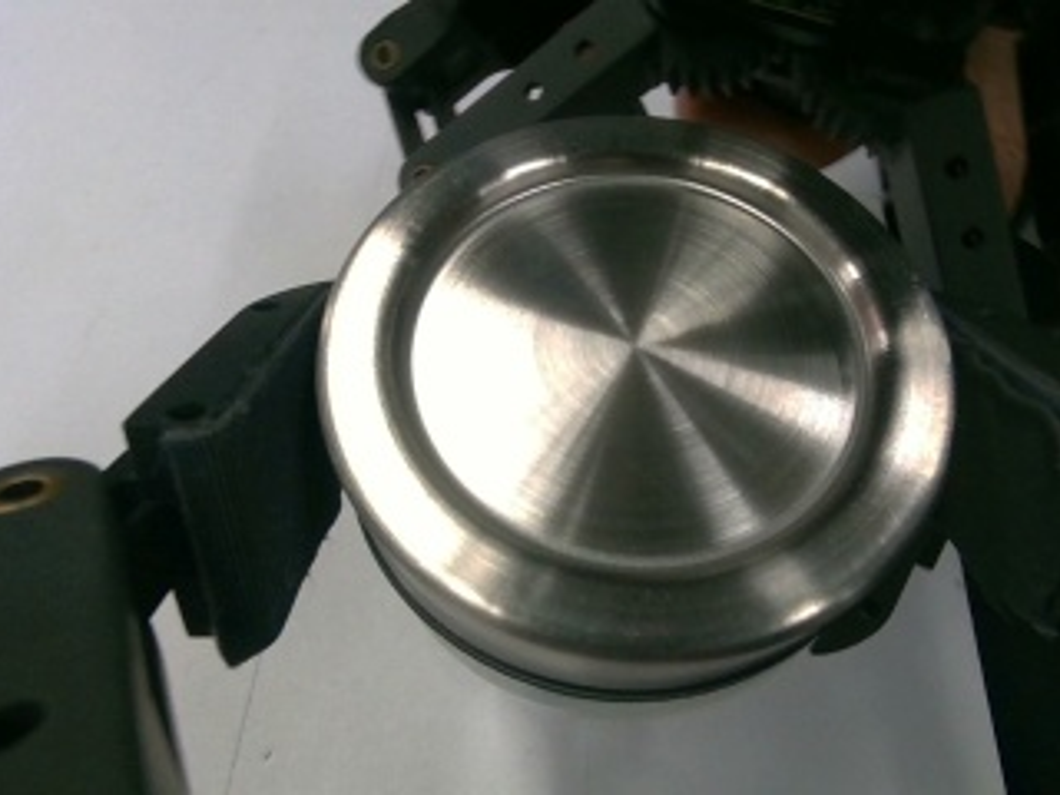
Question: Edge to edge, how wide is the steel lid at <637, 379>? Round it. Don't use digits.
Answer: Three inches.

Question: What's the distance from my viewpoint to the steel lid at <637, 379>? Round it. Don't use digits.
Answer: Three inches.

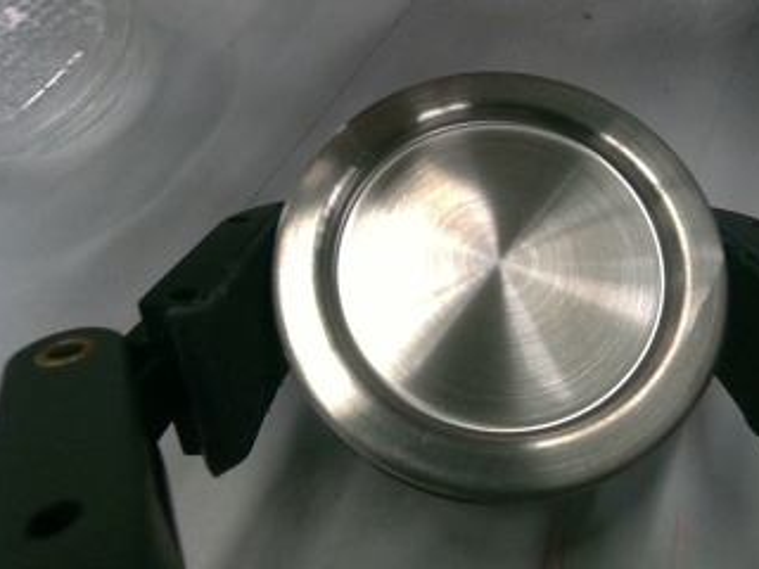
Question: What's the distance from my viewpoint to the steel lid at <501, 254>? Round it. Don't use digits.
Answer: Three inches.

